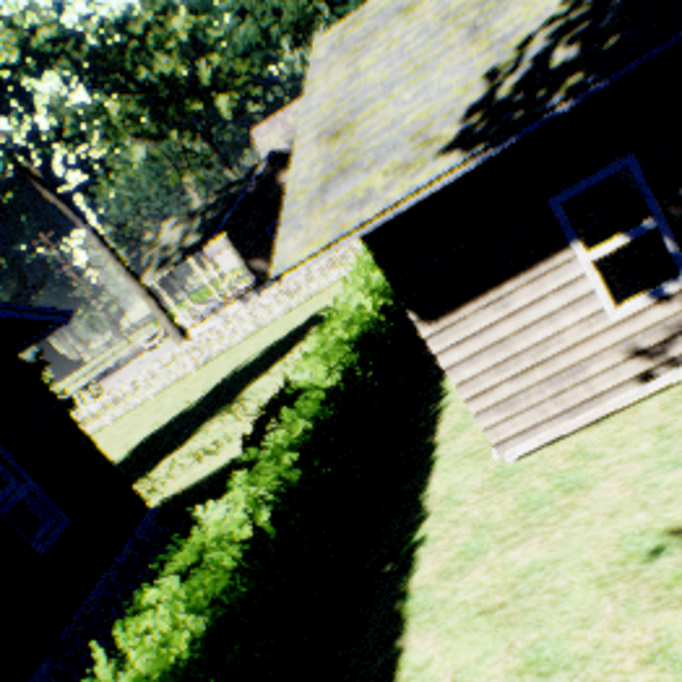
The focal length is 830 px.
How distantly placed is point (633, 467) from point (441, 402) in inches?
248

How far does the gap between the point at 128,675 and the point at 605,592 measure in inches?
162

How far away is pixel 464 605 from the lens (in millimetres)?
8100

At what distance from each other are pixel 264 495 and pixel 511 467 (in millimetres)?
3162

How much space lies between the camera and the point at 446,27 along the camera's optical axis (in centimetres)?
1103

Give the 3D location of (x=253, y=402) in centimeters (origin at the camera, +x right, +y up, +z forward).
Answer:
(-241, -195, 2539)

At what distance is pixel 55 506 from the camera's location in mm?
13237

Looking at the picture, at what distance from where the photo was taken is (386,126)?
32.7ft

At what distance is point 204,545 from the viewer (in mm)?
9659

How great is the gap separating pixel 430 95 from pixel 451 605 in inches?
221

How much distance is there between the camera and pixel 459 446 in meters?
12.2

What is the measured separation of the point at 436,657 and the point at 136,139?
73.2 metres

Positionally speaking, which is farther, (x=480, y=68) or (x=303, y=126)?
(x=303, y=126)

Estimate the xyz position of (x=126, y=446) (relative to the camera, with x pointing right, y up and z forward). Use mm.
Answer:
(-7851, -4219, 33130)

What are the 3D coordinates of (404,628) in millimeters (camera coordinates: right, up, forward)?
(668, -3033, 8427)

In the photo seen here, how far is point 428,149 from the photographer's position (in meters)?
8.79

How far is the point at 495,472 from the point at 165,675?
5.20 m

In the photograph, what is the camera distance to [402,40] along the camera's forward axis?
11793 millimetres

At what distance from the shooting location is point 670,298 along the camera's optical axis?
929 cm
